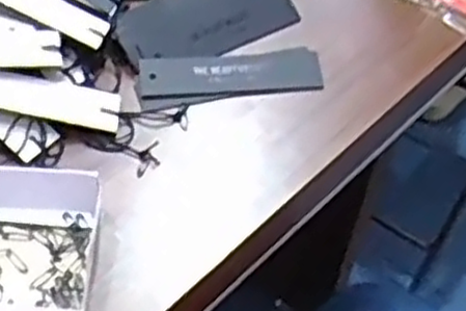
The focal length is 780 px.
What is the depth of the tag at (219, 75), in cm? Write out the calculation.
Edge pixels: (137, 81), (320, 67)
Physical span ≈ 12.8 cm
Apparent span = sqrt((320 - 137)^2 + (81 - 67)^2) = 184 px
Depth = focal length * physical span / apparent span = 780 * 12.8 / 184 = 54.3 cm
